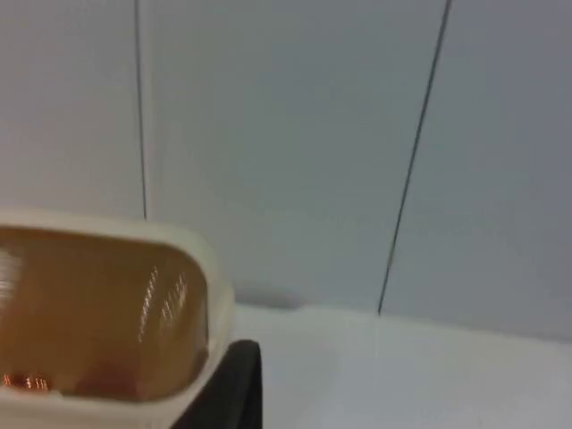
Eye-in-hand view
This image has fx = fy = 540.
### between point (108, 306) and point (64, 38) which is further from camera
Point (64, 38)

### Does the camera see point (538, 55) from a shorter distance than point (44, 166)? Return a boolean.
True

### How far apart are point (538, 55) and point (64, 38) in real space, point to point? A rough figure will do.
618 mm

### Out of point (72, 20) and point (108, 391), which one is the farther away?
Point (72, 20)

